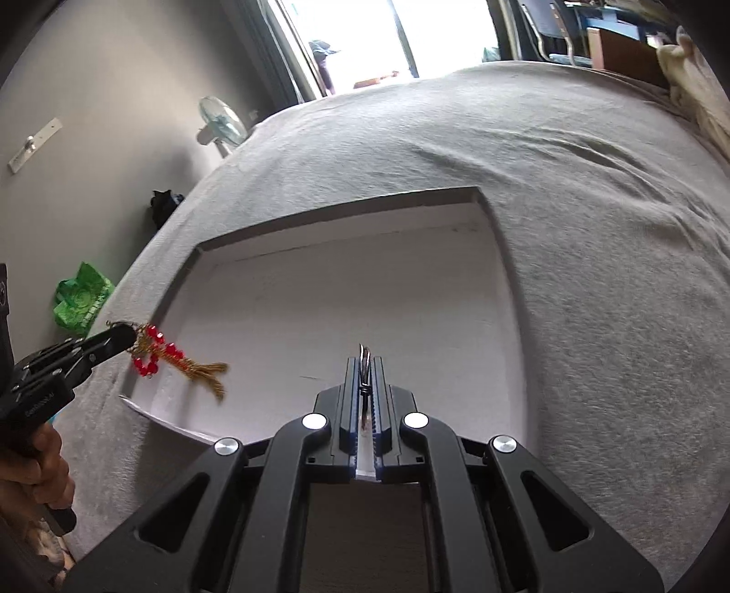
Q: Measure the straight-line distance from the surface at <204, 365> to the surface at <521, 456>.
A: About 225mm
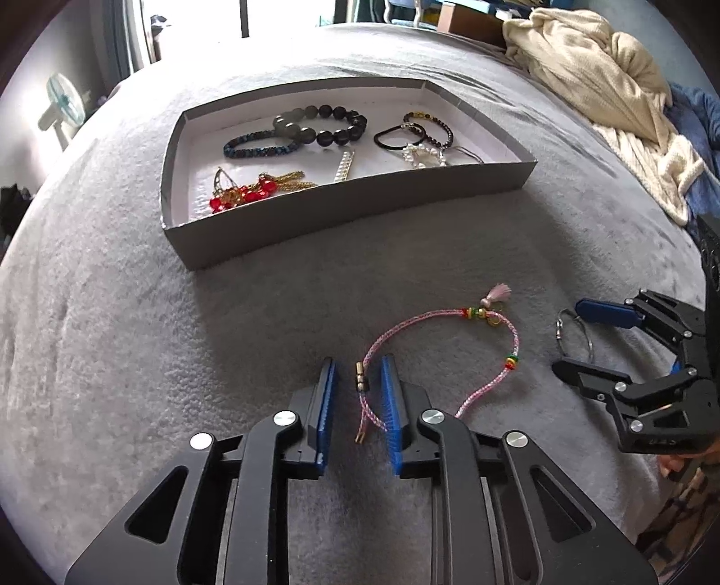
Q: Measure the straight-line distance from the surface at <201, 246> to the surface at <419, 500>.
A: About 162mm
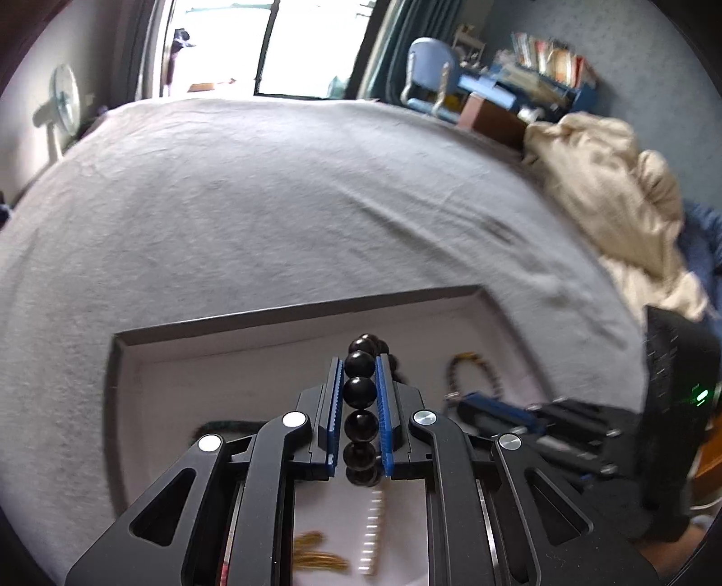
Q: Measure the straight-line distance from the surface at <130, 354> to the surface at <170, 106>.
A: About 675mm
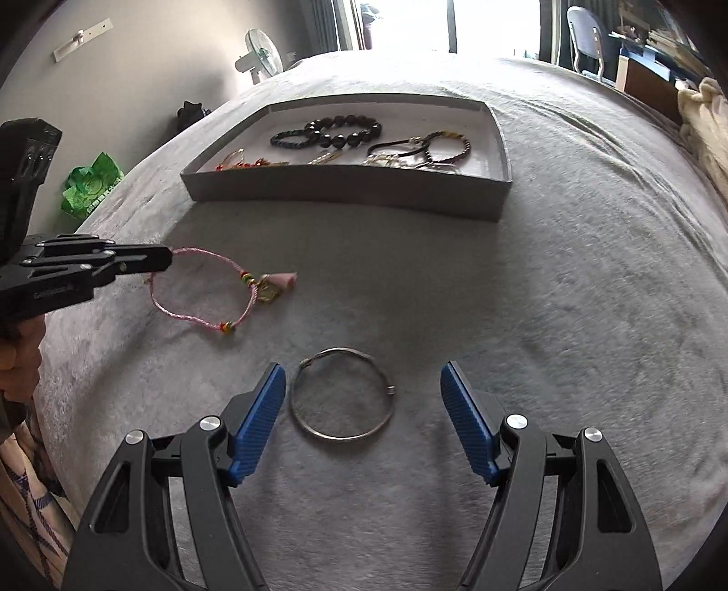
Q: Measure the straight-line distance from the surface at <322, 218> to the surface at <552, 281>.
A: About 163mm
